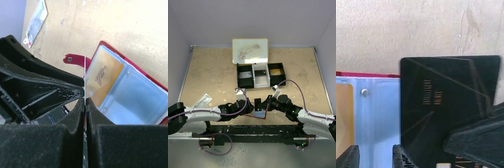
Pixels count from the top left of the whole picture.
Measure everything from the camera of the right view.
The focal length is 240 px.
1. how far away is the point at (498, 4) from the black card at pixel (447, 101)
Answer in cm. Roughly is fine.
The distance of the black card at pixel (447, 101) from the point at (498, 4) is about 23 cm.
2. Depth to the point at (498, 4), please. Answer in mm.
The camera sees the point at (498, 4) at a depth of 327 mm.
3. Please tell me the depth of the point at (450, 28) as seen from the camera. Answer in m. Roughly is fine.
The camera sees the point at (450, 28) at a depth of 0.27 m.
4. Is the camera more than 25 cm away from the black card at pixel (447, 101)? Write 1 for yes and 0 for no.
0
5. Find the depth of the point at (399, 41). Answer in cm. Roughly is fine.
From the viewpoint of this photo, the point at (399, 41) is 22 cm away.
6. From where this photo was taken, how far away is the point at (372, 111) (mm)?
The camera sees the point at (372, 111) at a depth of 195 mm.
